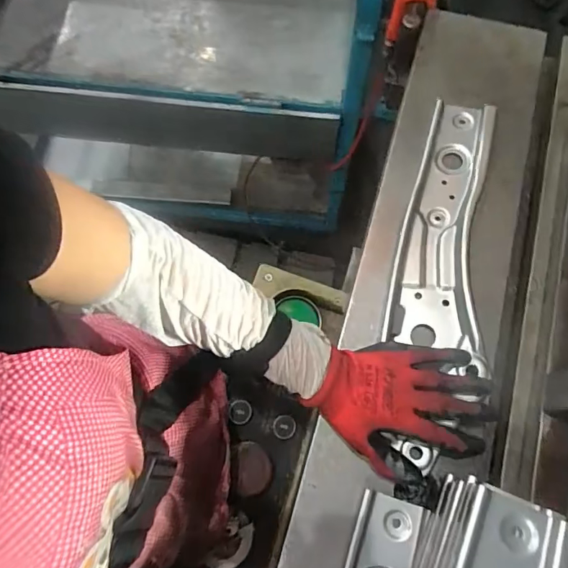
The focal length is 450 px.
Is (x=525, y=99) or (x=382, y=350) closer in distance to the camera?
(x=382, y=350)

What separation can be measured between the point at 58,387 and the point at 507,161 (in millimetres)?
525

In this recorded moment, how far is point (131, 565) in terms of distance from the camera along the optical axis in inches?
14.32

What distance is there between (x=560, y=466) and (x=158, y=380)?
383 millimetres

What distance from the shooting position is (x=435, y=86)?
58.8 cm

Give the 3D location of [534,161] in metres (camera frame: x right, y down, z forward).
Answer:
(0.339, -0.166, 0.596)

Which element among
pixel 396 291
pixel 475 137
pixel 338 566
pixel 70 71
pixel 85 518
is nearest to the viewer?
pixel 85 518

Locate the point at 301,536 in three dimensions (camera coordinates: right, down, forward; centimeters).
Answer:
(1.8, 24.1, 43.7)

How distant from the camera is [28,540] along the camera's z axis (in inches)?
8.31

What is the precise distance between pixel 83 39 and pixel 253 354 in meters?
0.828

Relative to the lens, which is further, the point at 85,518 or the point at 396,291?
the point at 396,291

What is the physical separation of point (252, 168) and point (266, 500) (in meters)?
1.151

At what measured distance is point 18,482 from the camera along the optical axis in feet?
0.681

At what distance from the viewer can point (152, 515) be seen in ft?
1.218

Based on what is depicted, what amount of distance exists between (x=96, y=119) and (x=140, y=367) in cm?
79.4

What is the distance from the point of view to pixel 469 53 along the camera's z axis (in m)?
0.587

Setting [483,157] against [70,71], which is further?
[70,71]

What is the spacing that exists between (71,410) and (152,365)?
0.203 meters

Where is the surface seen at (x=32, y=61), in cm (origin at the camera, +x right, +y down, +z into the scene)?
(-52.4, -46.6, 96.5)

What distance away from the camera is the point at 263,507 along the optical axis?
22.49 inches

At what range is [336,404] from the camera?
1.417 ft

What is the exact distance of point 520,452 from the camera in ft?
1.466

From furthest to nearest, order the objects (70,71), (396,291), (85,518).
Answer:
(70,71)
(396,291)
(85,518)
